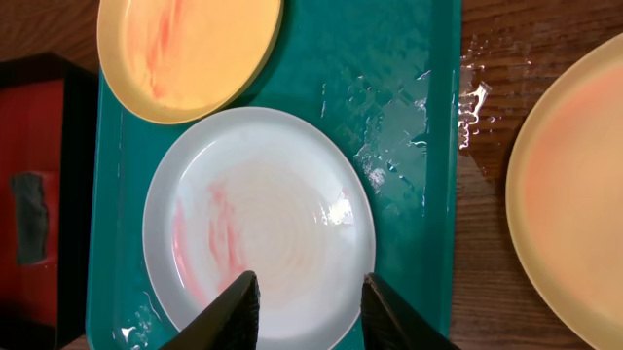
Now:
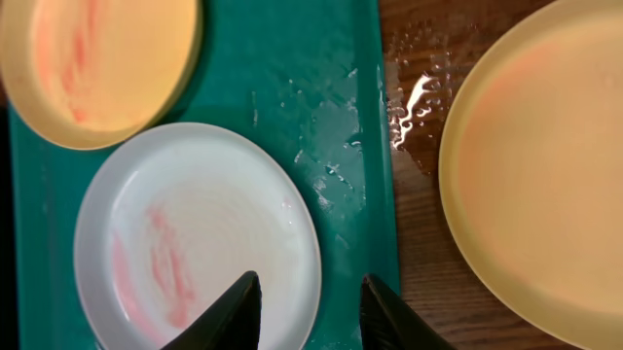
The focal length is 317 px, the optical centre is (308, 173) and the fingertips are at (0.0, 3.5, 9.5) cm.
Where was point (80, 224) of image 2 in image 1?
[150, 191]
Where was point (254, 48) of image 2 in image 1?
[329, 43]
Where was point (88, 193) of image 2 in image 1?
[161, 163]
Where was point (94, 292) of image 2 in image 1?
[156, 255]
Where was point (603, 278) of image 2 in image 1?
out of view
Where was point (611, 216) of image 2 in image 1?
out of view
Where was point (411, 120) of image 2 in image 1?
[478, 126]
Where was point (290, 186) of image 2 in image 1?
[353, 178]
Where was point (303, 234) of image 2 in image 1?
[359, 226]
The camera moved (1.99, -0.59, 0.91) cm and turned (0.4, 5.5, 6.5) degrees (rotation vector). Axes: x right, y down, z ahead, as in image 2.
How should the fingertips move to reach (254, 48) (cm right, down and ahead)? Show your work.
Match in image 1: (329, 43)
Lens distortion: small
Without the rotation = (329, 43) rotated by (-0.4, -5.5, -6.5) degrees = (284, 46)
Disparity in x = 284 − 254 = 30 px
Pixels from centre = 284 − 308 = -24 px
Depth = (focal length × move right − pixels from centre × move ahead) / disparity = (317 × 1.99 − (-24) × 0.91) / 30 = (630.83 − (-21.84)) / 30 = 652.67 / 30 = 21.8 cm
Right of the camera = (x − centre x) × depth / focal length = (254 − 308) × 21.8 / 317 = -3.7 cm
Down from the camera = (y − centre y) × depth / focal length = (48 − 173) × 21.8 / 317 = -8.6 cm
Offset = (right, down, depth) − fingertips = (-3.7, -8.6, 21.8) − (0.0, 3.5, 9.5) = (-3.7, -12.1, 12.3) cm
Between the fingers? no
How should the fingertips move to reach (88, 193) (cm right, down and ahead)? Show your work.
Match in image 1: (161, 163)
Lens distortion: small
Without the rotation = (161, 163) rotated by (-0.4, -5.5, -6.5) degrees = (122, 184)
Disparity in x = 122 − 88 = 34 px
Pixels from centre = 122 − 308 = -186 px
Depth = (focal length × move right − pixels from centre × move ahead) / disparity = (317 × 1.99 − (-186) × 0.91) / 34 = (630.83 − (-169.26)) / 34 = 800.09 / 34 = 23.5 cm
Right of the camera ≈ -16.6 cm
Down from the camera ≈ 1.5 cm
Offset = (right, down, depth) − fingertips = (-16.6, 1.5, 23.5) − (0.0, 3.5, 9.5) = (-16.6, -2.0, 14.0) cm
Between the fingers? no
